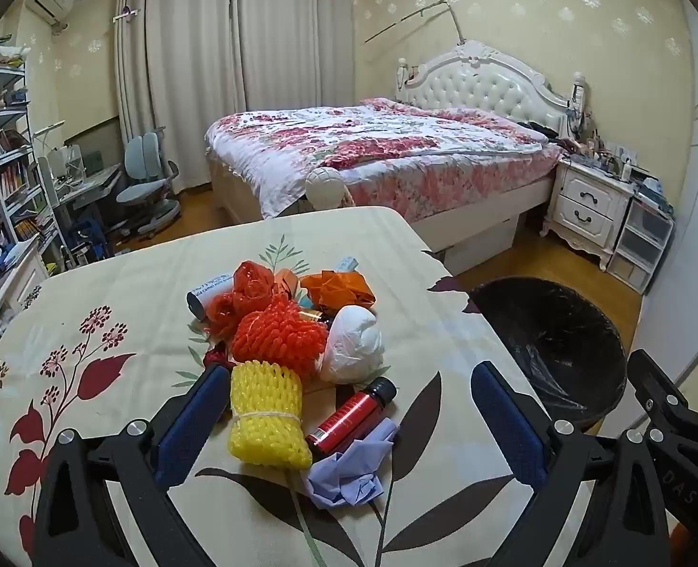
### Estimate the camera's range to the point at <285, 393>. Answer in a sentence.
The point at <285, 393> sits about 16.9 centimeters away.

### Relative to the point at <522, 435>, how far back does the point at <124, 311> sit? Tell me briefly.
22.0 centimeters, approximately.

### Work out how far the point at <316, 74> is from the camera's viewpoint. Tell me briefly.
About 257.8 centimeters.

